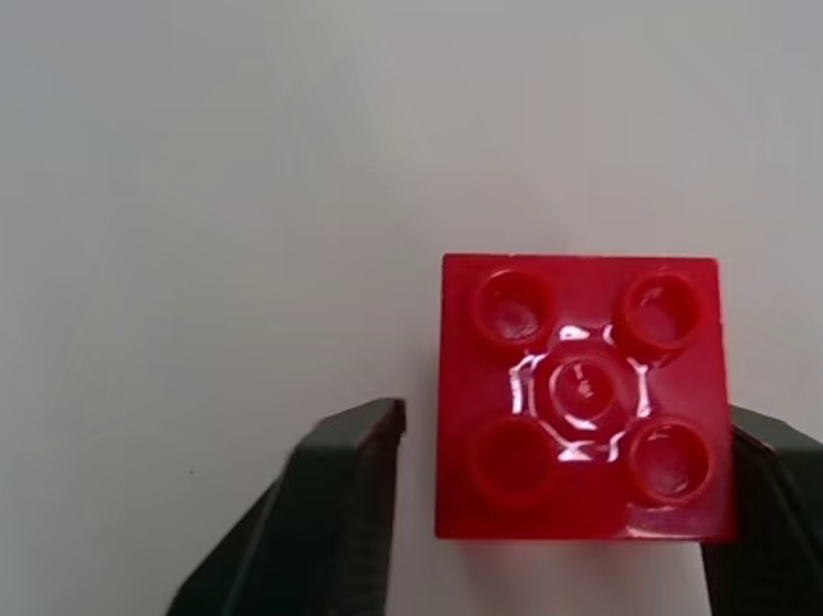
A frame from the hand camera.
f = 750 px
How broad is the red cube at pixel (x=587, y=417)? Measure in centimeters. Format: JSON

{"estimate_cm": 3.2}

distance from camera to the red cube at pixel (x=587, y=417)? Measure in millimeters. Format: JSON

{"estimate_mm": 81}

